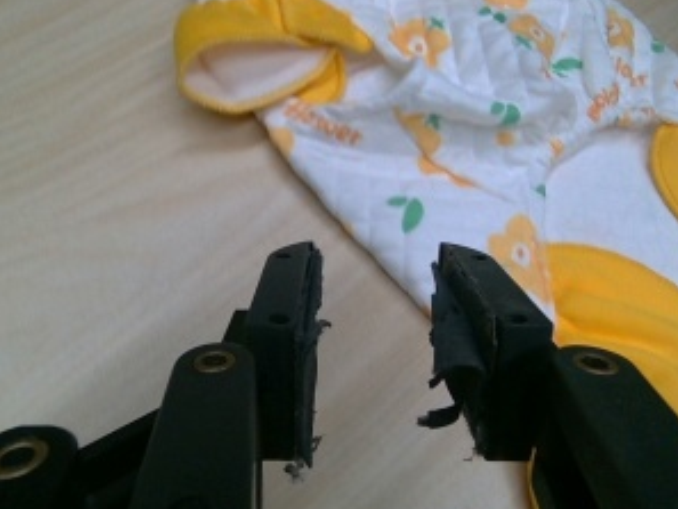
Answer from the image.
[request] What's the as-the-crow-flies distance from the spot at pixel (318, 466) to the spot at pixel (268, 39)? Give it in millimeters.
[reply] Roughly 145 millimeters in a straight line.
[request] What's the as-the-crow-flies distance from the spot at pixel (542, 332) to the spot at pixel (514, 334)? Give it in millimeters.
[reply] Roughly 4 millimeters in a straight line.
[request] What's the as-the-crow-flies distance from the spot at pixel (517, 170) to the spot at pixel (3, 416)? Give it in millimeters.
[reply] Roughly 187 millimeters in a straight line.
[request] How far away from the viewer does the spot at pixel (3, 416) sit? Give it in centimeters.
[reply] Looks like 13.5 centimeters.
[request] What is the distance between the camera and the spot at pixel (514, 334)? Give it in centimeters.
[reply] About 7.3 centimeters from the camera.
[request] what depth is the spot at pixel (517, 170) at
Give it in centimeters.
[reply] Depth: 19.0 centimeters.
